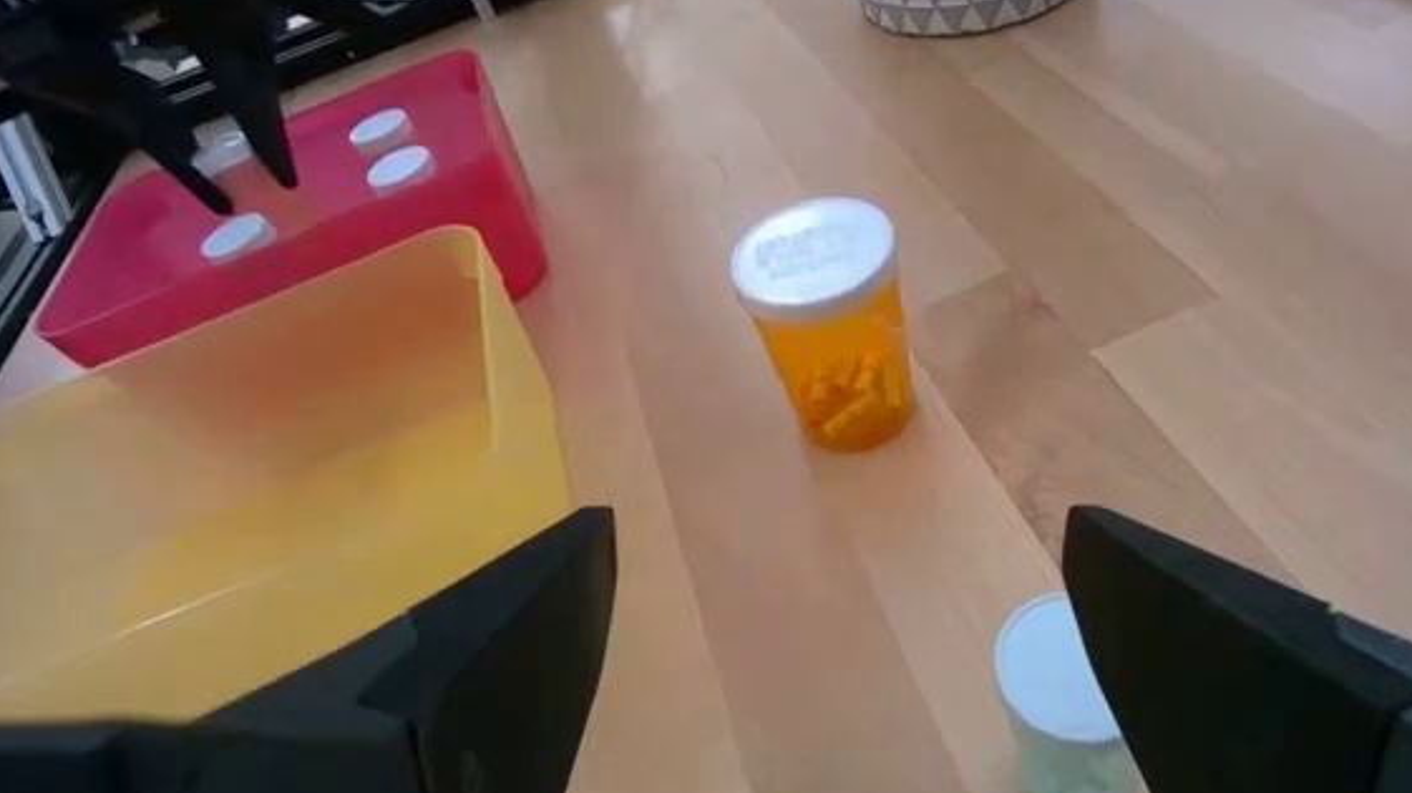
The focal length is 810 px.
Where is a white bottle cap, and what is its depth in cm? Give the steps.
Location: (403, 169)
Edge pixels: (368, 180), (431, 157)
Apparent span = √((431 − 368)² + (180 − 157)²) = 67 px
Actual span ≈ 2.7 cm
Depth = focal length × actual span / apparent span = 810 × 2.7 / 67 = 32.6 cm
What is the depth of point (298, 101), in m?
0.613
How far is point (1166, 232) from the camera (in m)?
0.283
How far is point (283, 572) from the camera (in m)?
0.186
